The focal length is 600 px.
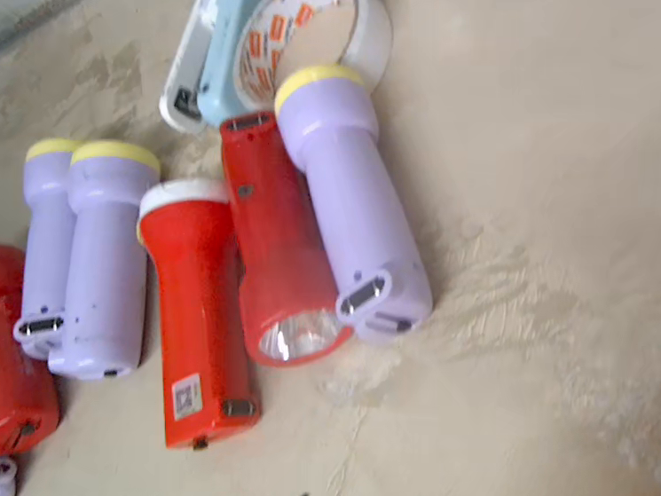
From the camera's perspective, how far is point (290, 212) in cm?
29.6

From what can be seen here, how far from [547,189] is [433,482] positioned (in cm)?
12.1

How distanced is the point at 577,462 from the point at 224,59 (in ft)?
0.916

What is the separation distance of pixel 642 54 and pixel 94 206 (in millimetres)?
305

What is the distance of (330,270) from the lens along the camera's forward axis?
278mm

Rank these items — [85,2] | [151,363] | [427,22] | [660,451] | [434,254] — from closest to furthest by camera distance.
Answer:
[660,451], [434,254], [427,22], [151,363], [85,2]

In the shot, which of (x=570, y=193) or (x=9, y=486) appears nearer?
(x=570, y=193)

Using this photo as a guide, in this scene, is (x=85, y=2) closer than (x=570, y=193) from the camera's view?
No

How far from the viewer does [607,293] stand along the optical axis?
21.2cm

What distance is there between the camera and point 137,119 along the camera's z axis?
458 mm

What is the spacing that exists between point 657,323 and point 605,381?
2.8cm

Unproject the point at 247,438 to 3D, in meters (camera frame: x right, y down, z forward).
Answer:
(-0.035, 0.084, 0.308)

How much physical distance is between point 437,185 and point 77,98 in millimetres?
345

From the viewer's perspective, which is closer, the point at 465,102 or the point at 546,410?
the point at 546,410

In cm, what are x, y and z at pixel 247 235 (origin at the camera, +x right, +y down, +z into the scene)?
(-3.4, -0.6, 29.7)

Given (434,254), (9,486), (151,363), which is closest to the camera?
(434,254)

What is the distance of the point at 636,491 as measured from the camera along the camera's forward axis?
18.7 cm

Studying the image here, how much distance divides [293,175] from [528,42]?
130mm

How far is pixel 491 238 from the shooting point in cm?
25.3

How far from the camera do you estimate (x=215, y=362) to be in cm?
29.9

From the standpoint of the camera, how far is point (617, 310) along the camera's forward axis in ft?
0.682

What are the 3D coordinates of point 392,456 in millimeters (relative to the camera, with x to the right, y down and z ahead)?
(28, 81, 253)

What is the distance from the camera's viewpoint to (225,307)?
0.315m
